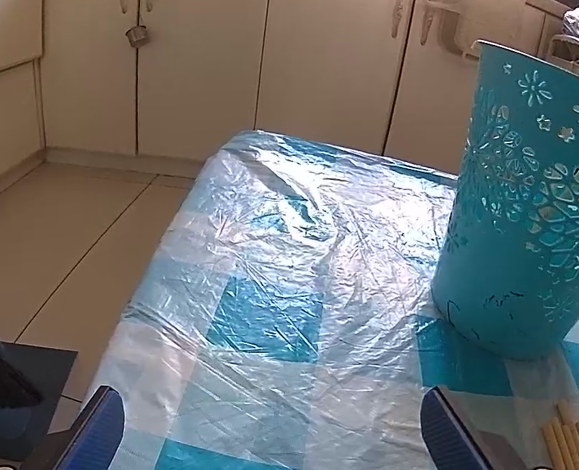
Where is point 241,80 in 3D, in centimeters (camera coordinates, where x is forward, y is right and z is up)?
(110.8, -12.8, 43.1)

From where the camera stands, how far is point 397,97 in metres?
1.070

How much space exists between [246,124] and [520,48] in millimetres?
806

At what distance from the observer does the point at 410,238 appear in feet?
1.029

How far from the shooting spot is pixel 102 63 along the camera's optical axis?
109.9 centimetres

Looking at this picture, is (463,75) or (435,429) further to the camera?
(463,75)

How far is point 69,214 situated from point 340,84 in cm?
82.3

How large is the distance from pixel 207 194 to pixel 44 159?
1.276 metres

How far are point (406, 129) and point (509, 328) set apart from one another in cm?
98.9

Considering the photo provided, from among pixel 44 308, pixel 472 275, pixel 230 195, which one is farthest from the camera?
pixel 44 308

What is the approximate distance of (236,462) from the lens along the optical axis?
144 mm

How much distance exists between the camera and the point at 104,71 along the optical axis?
111.4cm

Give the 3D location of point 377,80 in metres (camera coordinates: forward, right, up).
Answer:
(1.056, 0.236, 0.418)

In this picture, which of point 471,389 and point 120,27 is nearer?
point 471,389

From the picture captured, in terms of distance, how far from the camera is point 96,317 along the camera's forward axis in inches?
30.09

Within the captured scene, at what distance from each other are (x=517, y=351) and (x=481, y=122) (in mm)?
130

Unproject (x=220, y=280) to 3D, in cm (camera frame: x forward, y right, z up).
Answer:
(23.7, -3.9, -2.6)

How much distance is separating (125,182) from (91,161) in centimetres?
18.2

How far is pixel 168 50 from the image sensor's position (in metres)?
1.074

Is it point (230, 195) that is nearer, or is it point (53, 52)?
point (230, 195)

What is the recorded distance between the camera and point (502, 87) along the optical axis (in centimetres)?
17.4

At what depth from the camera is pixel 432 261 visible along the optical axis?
291 mm

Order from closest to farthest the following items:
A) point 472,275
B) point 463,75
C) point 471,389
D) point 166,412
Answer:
point 166,412, point 471,389, point 472,275, point 463,75
